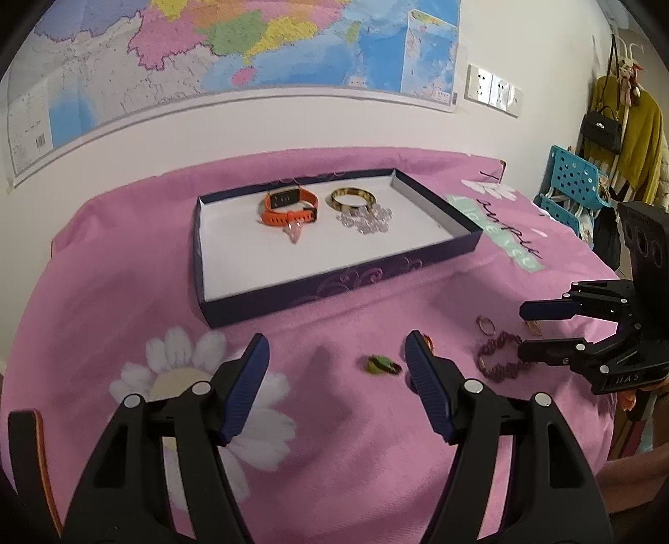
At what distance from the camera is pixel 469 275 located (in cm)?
25.0

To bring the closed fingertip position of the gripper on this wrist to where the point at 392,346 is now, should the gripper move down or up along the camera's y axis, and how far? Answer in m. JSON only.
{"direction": "down", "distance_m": 0.022}

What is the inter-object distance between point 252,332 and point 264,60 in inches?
14.76

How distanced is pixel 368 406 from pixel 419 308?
0.099 meters

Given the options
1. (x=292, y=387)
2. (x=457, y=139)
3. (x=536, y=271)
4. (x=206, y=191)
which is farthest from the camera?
(x=457, y=139)

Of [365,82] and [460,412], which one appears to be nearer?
[460,412]

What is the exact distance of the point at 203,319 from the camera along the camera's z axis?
0.610 feet

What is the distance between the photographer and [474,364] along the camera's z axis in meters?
0.171

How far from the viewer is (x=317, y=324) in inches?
7.66

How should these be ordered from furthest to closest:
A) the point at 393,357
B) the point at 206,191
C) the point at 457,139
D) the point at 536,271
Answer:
1. the point at 457,139
2. the point at 206,191
3. the point at 536,271
4. the point at 393,357

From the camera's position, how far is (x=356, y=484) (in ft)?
0.351

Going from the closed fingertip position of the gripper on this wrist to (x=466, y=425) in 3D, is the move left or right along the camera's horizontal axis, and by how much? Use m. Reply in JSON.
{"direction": "right", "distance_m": 0.038}

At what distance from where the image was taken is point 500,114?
1.591 feet

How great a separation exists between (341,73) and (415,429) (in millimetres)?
469

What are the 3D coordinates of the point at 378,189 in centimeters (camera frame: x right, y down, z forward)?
(6.5, -12.5, 38.2)

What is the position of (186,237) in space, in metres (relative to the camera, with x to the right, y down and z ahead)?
(-0.178, -0.038, 0.266)

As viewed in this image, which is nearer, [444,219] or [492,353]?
[492,353]

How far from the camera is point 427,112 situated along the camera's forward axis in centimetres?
43.4

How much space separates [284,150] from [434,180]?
27.3 cm

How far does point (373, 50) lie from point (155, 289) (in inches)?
18.58

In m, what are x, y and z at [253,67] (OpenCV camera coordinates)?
(-0.124, -0.301, 0.280)

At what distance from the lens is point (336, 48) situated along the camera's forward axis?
11.76 inches

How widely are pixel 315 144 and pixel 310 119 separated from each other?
4.7 cm

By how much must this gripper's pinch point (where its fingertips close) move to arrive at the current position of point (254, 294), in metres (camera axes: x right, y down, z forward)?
(-0.058, -0.018, 0.045)

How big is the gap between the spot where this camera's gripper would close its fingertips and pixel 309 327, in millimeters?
66

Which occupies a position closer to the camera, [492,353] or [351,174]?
[492,353]

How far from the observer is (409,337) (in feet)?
0.364
